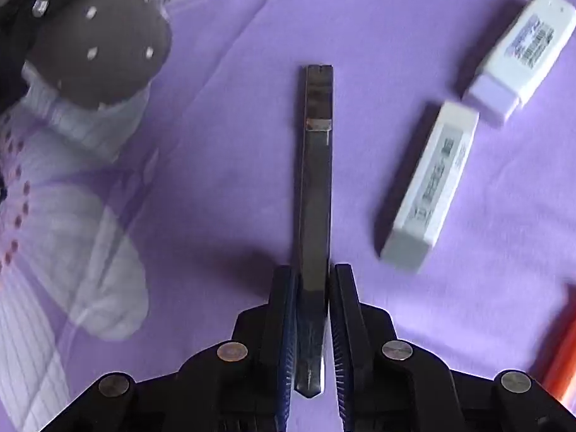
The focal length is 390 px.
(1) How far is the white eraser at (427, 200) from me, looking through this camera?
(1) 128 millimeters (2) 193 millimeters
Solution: 1
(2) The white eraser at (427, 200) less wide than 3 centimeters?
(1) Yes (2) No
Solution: 1
